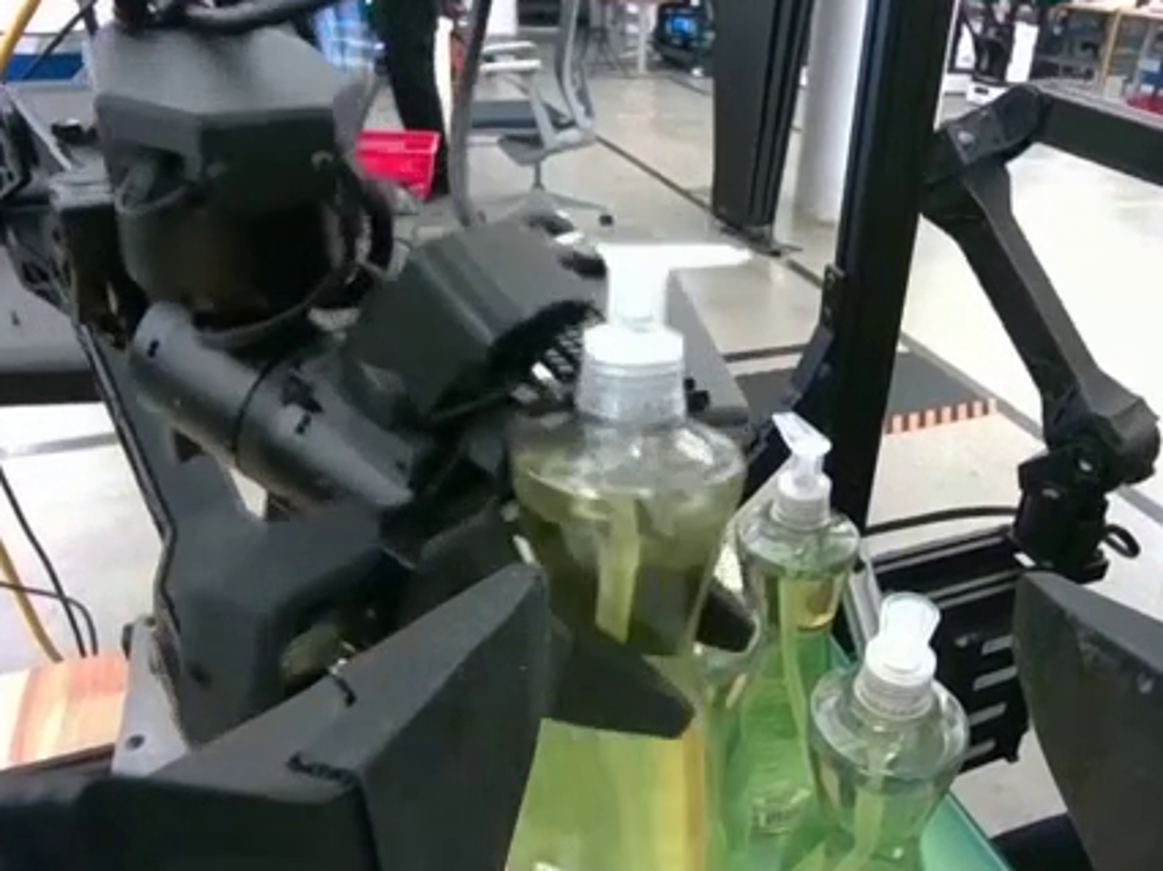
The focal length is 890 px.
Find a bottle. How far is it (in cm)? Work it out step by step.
Position in the image: (888, 719)
Endpoints: (815, 759), (949, 783)
Size in pixels = √((949 − 815)² + (783 − 759)²) = 136 px
True size ≈ 5.0 cm
Depth = focal length × true size / size in pixels = 890 × 5.0 / 136 = 32.7 cm
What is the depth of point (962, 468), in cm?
258.6
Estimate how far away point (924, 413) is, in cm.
284.0
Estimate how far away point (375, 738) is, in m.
0.064
